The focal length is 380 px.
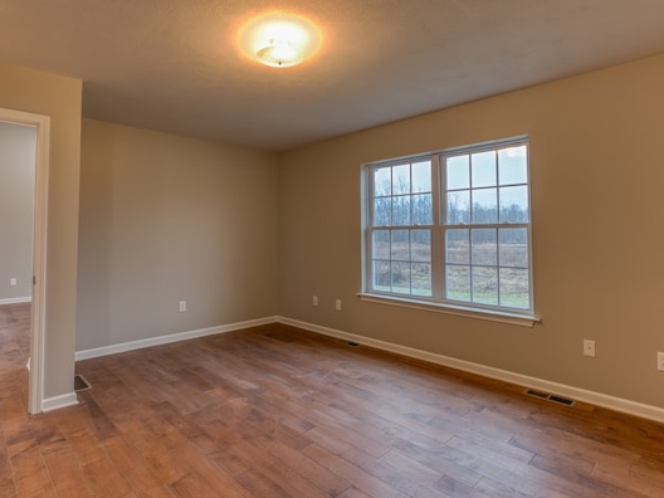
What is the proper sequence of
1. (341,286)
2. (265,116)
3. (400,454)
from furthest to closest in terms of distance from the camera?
(341,286) → (265,116) → (400,454)

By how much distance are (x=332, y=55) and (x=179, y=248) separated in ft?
9.81

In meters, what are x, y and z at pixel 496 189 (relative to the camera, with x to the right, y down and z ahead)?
(1.48, -0.54, 3.44)

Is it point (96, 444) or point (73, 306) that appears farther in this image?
point (73, 306)

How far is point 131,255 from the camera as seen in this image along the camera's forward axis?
4.08 metres

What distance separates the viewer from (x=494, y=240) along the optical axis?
11.3 feet

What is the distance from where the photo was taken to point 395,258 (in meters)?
4.22

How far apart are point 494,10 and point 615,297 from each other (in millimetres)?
2132

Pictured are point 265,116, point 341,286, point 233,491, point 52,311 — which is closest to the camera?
point 233,491

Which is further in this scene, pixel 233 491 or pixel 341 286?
pixel 341 286

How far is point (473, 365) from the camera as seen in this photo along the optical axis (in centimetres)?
348

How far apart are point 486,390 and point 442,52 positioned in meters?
2.56

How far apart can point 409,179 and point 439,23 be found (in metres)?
2.02

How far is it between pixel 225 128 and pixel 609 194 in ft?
11.9

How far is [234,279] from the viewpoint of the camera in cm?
499

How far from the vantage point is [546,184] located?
121 inches

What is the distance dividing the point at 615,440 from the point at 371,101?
3.01 meters

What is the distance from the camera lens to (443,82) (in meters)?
2.97

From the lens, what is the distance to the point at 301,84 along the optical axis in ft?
9.76

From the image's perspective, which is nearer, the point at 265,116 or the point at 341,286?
the point at 265,116

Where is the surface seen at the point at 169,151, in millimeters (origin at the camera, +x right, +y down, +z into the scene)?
(-1927, -1152, 4331)

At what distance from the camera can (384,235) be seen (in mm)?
4320

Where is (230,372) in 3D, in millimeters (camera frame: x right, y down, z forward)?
(-929, 1128, 3404)
